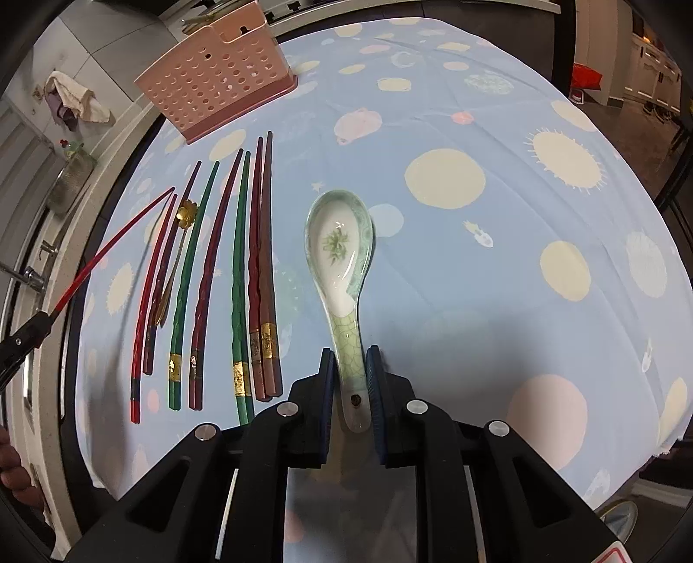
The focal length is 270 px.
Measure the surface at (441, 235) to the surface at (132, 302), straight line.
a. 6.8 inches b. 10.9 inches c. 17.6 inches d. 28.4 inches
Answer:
b
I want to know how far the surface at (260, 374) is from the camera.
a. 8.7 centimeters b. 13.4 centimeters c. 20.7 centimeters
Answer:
b
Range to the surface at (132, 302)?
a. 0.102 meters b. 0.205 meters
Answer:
b
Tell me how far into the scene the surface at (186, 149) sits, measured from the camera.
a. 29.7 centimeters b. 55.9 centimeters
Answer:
a
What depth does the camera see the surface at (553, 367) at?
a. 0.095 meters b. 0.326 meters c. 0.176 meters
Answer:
a
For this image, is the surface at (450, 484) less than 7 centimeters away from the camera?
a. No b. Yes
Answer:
b
